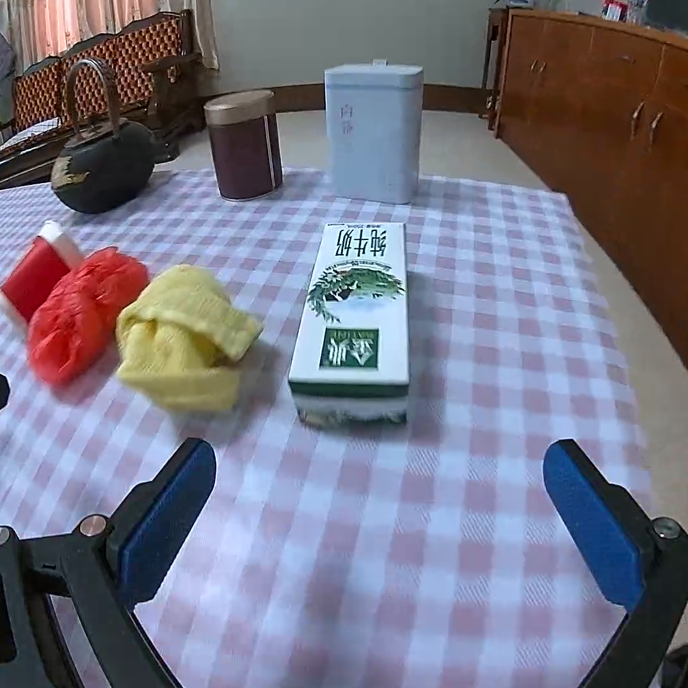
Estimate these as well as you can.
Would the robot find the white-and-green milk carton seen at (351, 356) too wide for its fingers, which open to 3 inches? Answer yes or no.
No.
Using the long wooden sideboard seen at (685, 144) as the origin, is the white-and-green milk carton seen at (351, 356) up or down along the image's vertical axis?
Down.
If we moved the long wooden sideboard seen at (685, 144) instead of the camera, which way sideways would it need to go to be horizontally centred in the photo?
Left.
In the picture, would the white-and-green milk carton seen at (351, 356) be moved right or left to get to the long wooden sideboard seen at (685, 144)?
Right.
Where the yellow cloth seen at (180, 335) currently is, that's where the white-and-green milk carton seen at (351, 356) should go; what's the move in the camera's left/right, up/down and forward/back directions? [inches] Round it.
3 inches to the left, then 0 inches up, then 0 inches back.
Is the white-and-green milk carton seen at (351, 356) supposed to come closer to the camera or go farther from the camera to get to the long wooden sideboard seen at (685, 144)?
Farther.
